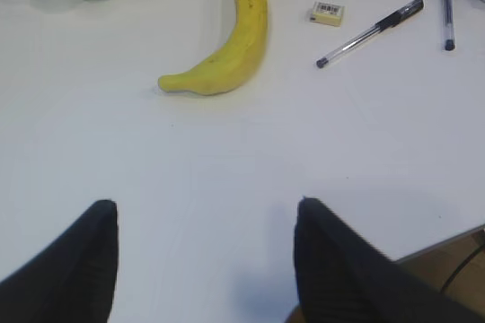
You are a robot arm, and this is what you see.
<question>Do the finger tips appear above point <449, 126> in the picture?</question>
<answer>No.</answer>
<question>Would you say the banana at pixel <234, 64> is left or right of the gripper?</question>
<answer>Easy: right.</answer>
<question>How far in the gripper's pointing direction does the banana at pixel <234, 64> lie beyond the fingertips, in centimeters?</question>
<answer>About 30.3 cm along the axis.</answer>
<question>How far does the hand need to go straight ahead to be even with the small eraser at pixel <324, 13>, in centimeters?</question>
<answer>It's 38.5 cm.</answer>
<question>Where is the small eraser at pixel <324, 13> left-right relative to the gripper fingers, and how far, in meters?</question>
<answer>Around 0.132 m to the right.</answer>
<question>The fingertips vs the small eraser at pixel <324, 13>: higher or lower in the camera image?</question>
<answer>The fingertips are lower in the camera image.</answer>
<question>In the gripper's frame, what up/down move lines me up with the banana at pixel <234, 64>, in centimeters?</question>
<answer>It's 3.2 cm down in the gripper's frame.</answer>
